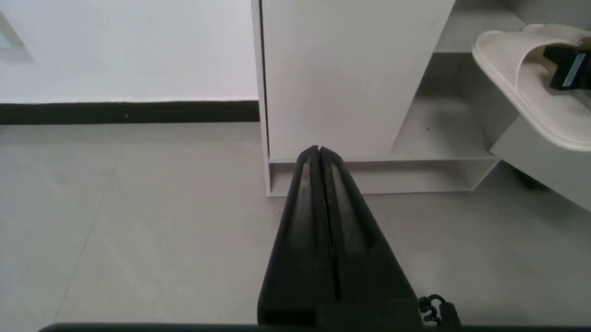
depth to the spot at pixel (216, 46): 74 centimetres
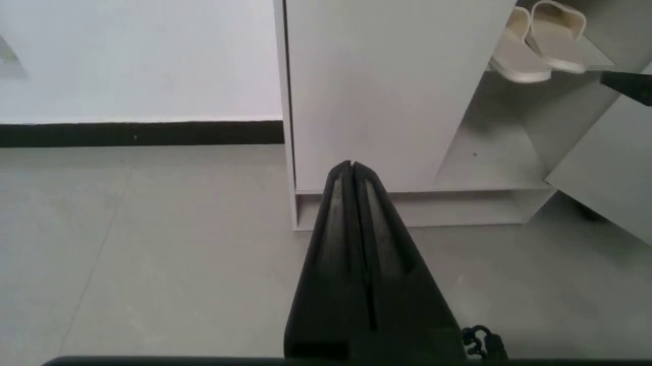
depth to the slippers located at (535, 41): 55 centimetres
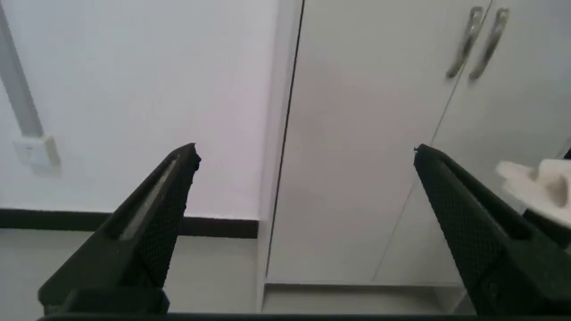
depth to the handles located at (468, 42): 45 centimetres
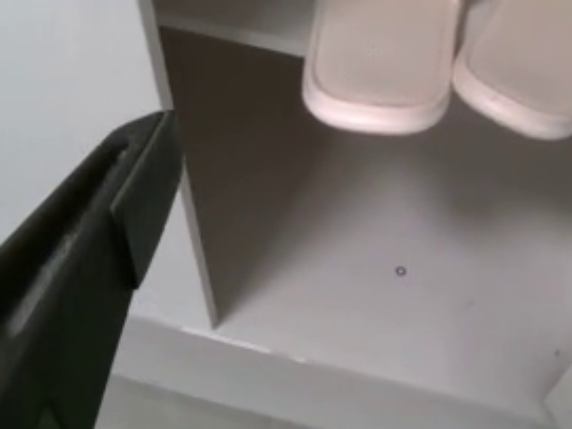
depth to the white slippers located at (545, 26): 35 centimetres
